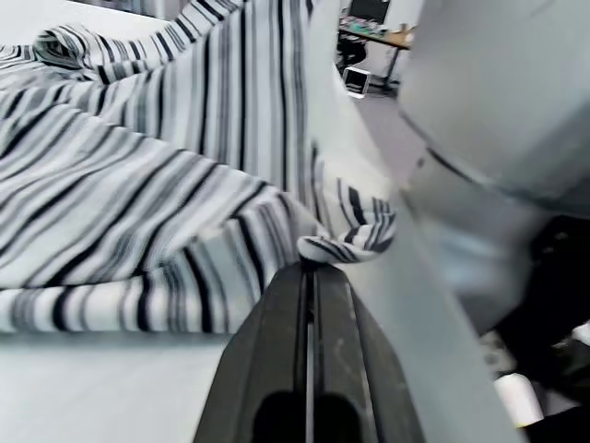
more remote of the spot at column 285, row 269 and the spot at column 7, row 221: The spot at column 7, row 221
more remote of the spot at column 7, row 175 and the spot at column 147, row 266: The spot at column 7, row 175
more remote of the spot at column 231, row 344 and the spot at column 395, row 324: The spot at column 395, row 324
sensor-to-spot at column 553, row 49 distance: 10.3 centimeters
true distance the spot at column 231, row 344 to the spot at column 7, row 221: 14.2 centimeters
